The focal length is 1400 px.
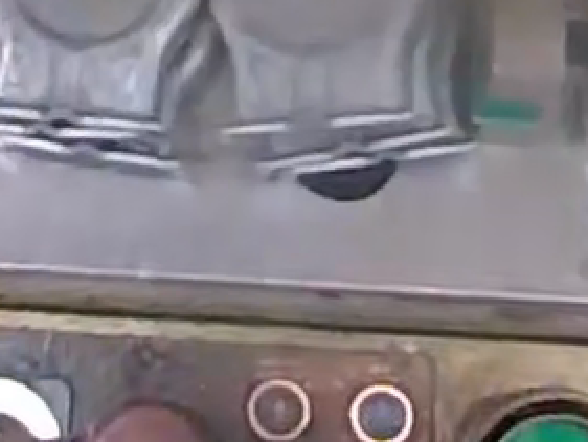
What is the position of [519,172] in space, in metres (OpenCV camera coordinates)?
(0.105, -0.023, 0.664)

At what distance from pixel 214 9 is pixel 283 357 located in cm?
17.4

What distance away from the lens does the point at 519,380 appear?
0.70m

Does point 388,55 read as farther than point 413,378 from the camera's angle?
No

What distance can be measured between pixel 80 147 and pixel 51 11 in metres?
0.06

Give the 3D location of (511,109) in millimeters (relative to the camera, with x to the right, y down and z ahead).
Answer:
(92, -47, 601)

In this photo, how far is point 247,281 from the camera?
66.5 centimetres

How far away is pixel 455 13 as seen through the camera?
641mm

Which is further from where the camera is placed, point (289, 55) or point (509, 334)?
point (509, 334)

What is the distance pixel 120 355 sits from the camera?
68.8 centimetres

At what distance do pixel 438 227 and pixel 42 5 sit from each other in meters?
0.21

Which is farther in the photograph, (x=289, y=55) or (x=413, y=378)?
(x=413, y=378)

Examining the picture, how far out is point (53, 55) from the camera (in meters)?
0.61

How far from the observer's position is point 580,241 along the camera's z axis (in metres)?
0.64

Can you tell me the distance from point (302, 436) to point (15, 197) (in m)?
0.18

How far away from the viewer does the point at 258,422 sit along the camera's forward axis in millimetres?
685

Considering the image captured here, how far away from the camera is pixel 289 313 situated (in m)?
0.68

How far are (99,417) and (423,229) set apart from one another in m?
0.18

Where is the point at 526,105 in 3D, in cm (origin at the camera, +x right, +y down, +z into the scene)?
(9.8, -4.9, 59.8)

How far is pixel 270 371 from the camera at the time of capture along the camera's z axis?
2.261ft

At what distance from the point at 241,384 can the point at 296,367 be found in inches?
1.09
